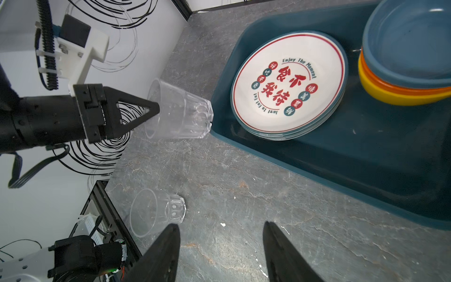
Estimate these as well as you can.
* **gripper translation to the blue bowl at <406, 43> (centimeters; positive means right and up and forward):** [22.2, 9.9, 15.0]
* **L/R of the dark teal plastic bin at <376, 153> w.r.t. gripper:** right
